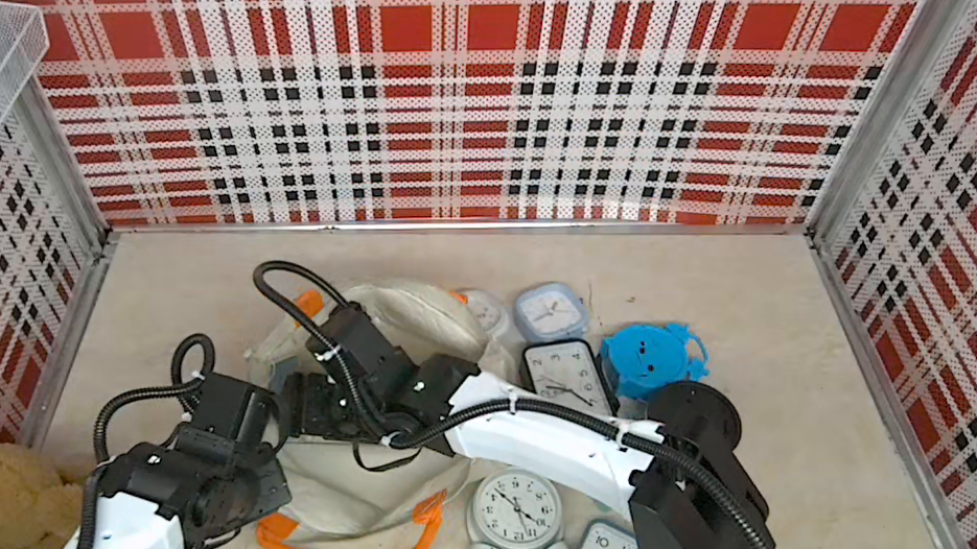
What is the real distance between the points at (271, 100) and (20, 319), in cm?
46.6
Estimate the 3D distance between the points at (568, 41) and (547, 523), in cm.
62.7
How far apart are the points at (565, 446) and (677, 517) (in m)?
0.100
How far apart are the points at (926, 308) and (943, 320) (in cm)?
3.9
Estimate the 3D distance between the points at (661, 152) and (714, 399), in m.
0.416
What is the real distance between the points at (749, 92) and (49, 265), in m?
1.057
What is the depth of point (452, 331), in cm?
84.1
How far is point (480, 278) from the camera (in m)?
1.138
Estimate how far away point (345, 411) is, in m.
0.761
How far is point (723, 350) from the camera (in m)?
1.073
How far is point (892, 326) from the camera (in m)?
1.094
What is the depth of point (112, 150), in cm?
115.2
